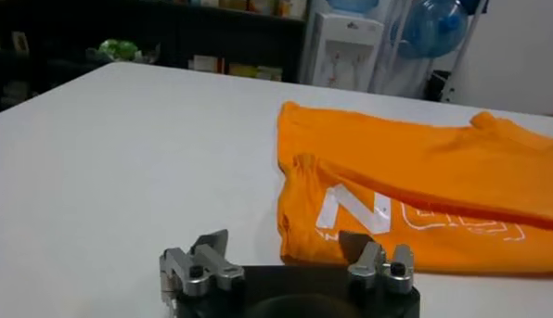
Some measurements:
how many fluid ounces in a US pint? 16 fluid ounces
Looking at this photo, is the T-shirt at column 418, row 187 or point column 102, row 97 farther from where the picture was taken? point column 102, row 97
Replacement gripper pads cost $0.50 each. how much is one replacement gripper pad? $0.50
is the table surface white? Yes, the tabletop is white.
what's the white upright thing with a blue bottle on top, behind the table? A water dispenser
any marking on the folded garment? Yes, it has white printed lettering, including a large N-like shape.
